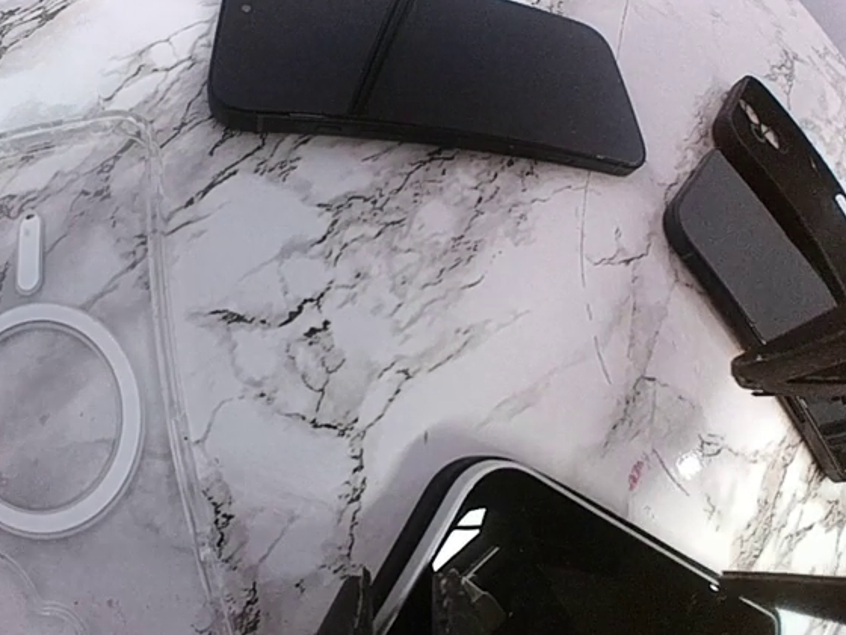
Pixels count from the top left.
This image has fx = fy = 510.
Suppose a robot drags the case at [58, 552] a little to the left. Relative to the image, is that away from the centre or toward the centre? Away from the centre
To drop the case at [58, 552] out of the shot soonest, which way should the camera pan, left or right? Right
